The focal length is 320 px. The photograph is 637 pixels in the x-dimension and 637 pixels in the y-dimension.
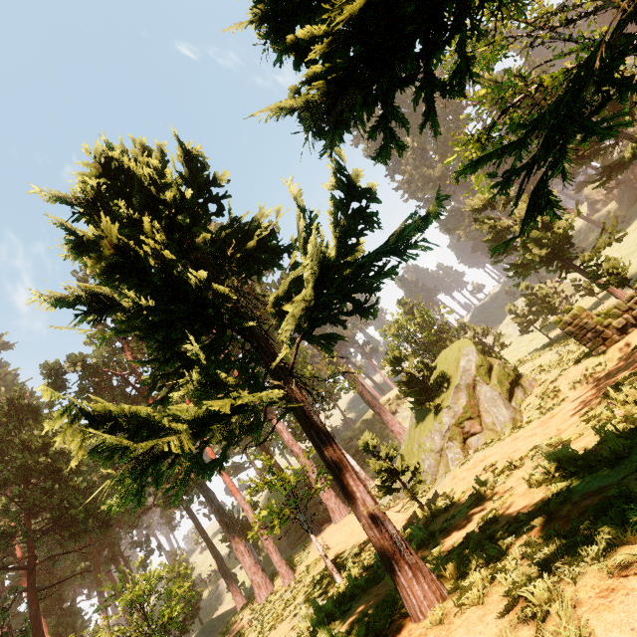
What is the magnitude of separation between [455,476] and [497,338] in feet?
99.1

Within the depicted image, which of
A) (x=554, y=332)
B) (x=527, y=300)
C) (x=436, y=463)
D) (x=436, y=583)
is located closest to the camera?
(x=436, y=583)

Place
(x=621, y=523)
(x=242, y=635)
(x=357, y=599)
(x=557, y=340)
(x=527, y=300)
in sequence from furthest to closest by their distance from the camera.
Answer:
1. (x=527, y=300)
2. (x=557, y=340)
3. (x=242, y=635)
4. (x=357, y=599)
5. (x=621, y=523)

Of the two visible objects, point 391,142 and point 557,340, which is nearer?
point 391,142

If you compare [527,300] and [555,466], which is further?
[527,300]

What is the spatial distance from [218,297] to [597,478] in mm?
6988

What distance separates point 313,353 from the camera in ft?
235

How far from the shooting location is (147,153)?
850 cm

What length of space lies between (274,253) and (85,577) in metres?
43.5

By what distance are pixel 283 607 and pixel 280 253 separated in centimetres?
1670

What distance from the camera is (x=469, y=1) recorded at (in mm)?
2582

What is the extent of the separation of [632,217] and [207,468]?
234 ft

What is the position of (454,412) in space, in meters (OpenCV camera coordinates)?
(6.82, 4.72, 16.00)

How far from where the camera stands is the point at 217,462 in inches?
179

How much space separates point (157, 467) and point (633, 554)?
4575 mm

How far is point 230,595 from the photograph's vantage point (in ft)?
133

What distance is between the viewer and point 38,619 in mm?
17469

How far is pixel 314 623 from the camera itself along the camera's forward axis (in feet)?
24.6

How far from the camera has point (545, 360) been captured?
22.0 meters

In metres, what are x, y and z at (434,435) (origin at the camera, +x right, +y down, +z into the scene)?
(5.97, 6.02, 16.39)

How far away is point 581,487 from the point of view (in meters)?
4.75

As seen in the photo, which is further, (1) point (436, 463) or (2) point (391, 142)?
(1) point (436, 463)

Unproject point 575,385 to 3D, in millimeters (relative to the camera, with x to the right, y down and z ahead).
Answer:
(11120, 2904, 13766)
